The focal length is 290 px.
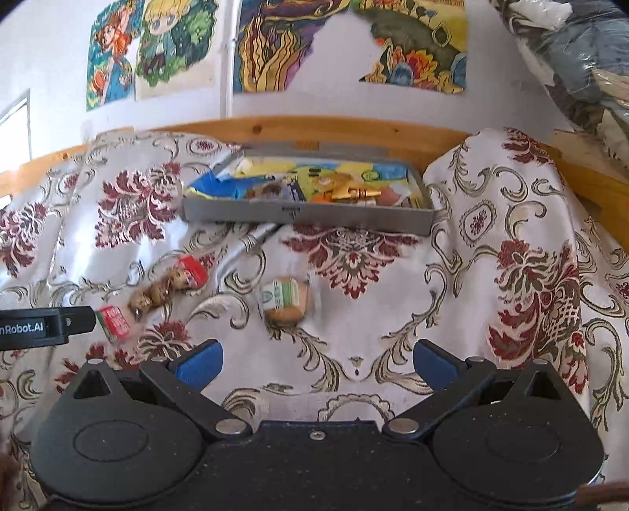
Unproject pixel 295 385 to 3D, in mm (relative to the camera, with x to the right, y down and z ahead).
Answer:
(-18, 95, 230)

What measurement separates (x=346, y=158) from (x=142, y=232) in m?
0.403

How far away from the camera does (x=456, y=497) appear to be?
3.4cm

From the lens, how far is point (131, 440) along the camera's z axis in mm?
44

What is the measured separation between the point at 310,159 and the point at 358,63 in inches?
9.80

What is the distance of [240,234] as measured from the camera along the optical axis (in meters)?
0.394

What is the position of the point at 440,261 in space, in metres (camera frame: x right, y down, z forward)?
(0.137, -0.010, 0.308)

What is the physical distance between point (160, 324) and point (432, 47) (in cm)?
71.3

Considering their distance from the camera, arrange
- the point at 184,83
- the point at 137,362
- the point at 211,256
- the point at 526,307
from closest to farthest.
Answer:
1. the point at 526,307
2. the point at 137,362
3. the point at 211,256
4. the point at 184,83

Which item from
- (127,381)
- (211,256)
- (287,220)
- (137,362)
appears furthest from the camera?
(287,220)

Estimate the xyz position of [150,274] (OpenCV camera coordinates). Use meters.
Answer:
(-0.221, 0.006, 0.344)

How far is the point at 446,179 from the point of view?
415 millimetres

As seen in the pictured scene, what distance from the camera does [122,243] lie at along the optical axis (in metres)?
0.350

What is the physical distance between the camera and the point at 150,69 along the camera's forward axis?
55.4 cm

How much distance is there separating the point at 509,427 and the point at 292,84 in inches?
27.01

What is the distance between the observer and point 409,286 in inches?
11.80

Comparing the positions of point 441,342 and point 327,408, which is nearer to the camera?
point 327,408

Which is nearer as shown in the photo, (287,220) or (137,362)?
(137,362)

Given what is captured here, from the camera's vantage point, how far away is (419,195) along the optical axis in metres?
0.436

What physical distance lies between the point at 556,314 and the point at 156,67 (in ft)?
3.018

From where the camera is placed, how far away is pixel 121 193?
387 mm

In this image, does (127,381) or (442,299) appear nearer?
(127,381)

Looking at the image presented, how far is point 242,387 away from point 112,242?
0.982ft
